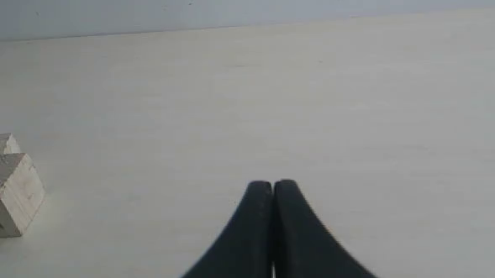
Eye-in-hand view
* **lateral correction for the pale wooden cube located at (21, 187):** Left.
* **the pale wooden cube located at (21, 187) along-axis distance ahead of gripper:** 19.6 centimeters.
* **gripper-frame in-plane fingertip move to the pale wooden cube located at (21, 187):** Left by 20.1 centimeters, then down by 11.6 centimeters.
